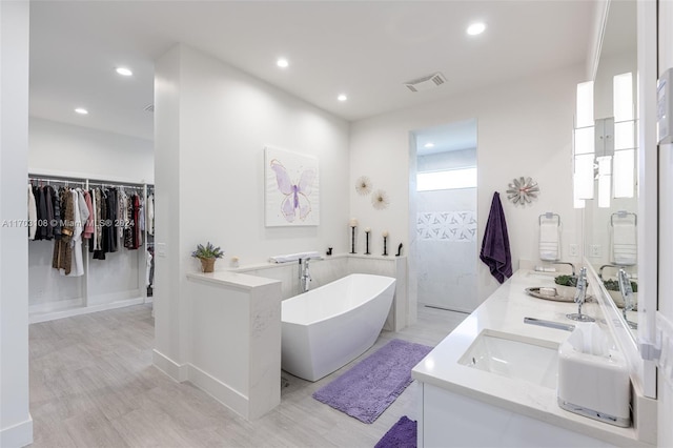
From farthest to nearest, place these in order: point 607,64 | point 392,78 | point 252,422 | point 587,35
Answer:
1. point 392,78
2. point 587,35
3. point 252,422
4. point 607,64

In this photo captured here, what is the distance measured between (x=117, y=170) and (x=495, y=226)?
5.74m

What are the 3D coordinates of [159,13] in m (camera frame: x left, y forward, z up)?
(1.26, 2.17, 1.50)

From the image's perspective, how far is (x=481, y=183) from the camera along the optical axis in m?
3.45

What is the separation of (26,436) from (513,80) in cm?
482

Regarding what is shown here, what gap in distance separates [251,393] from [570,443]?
1.83 metres

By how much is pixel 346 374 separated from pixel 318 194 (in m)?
2.11

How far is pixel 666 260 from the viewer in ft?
2.08

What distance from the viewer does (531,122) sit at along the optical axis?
314 centimetres

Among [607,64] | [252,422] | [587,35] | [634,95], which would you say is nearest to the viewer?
[634,95]

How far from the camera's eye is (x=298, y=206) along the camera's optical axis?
3.59 m

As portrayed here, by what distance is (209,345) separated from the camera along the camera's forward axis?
7.77 ft

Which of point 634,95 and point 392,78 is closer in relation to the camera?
point 634,95

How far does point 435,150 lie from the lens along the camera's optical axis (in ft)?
17.1

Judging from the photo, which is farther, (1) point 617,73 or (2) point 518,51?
(2) point 518,51

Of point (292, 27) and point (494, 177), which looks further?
point (494, 177)

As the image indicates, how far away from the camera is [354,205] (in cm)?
443

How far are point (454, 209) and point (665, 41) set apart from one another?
4511mm

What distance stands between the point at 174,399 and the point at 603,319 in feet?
8.94

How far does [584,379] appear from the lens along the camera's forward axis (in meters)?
0.76

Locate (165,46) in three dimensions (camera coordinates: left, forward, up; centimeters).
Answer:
(145, 259, 150)

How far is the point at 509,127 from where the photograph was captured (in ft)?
10.7

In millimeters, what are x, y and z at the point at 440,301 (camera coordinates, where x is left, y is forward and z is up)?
(-1700, 5004, -1268)
